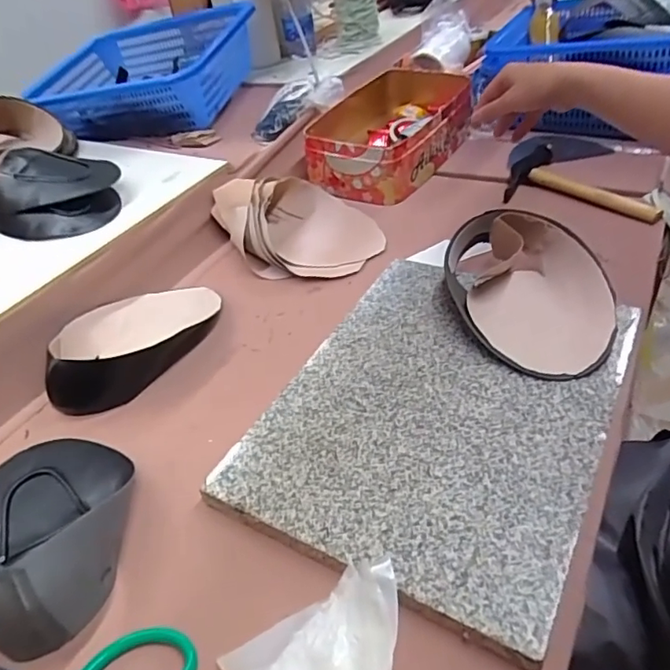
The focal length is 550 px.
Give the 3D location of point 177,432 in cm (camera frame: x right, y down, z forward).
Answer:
(-16.3, 10.1, 56.8)

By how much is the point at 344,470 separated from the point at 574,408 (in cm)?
22.0

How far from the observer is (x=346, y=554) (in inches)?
16.79

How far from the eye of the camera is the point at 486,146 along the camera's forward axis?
3.276 feet

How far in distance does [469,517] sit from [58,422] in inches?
17.40

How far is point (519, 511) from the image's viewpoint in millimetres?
438

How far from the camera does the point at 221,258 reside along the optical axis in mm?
811

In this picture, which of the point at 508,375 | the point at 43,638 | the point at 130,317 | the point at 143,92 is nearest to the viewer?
the point at 43,638

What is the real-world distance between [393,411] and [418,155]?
0.51 m

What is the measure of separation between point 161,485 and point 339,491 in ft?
0.58

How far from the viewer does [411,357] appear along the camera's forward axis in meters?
0.58

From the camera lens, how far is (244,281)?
0.76 metres

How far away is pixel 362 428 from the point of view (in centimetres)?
52.0

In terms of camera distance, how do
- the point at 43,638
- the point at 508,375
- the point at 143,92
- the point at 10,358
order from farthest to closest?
the point at 143,92 → the point at 10,358 → the point at 508,375 → the point at 43,638

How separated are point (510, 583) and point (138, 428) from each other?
38.2 cm

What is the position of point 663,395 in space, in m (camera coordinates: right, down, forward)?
(0.833, 0.153, 1.397)

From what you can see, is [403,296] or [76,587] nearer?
[76,587]

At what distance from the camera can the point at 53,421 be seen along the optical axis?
603 millimetres

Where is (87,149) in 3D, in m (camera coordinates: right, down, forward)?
(-0.450, -0.338, 1.001)

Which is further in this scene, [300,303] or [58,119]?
[58,119]

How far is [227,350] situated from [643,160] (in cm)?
73.3

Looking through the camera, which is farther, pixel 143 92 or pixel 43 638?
pixel 143 92

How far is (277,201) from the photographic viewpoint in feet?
2.81
